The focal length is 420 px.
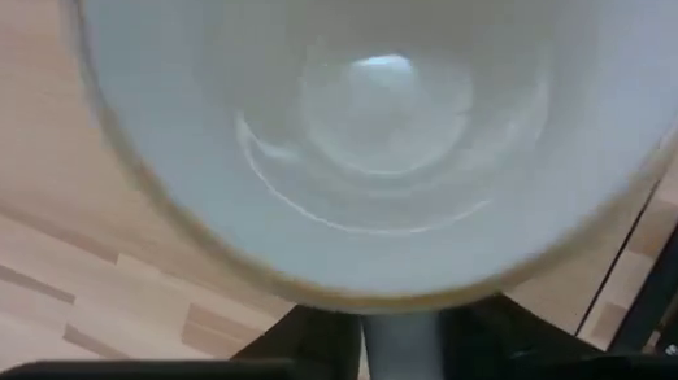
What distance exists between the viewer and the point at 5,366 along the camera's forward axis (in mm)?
394

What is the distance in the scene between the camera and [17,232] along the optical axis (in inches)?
14.67

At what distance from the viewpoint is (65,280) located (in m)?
0.375

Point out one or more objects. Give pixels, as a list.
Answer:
- mug (387, 105)

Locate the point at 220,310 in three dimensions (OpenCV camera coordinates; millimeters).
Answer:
(-102, 104, 363)

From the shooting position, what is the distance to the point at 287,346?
0.061m

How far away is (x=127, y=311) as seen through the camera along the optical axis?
0.372 metres

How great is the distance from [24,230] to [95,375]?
42.3 centimetres

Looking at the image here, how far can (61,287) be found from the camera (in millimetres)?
376

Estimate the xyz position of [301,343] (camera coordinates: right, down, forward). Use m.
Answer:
(-0.005, 0.023, 0.062)

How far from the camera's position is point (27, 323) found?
0.385 metres

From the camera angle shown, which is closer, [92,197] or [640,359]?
[640,359]

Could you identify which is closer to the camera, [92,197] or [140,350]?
[92,197]

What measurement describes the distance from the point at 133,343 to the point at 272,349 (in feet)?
1.244

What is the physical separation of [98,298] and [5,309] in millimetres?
91

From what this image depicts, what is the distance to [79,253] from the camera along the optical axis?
1.212ft

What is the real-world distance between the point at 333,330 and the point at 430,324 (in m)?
0.024

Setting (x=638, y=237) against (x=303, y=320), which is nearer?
(x=303, y=320)
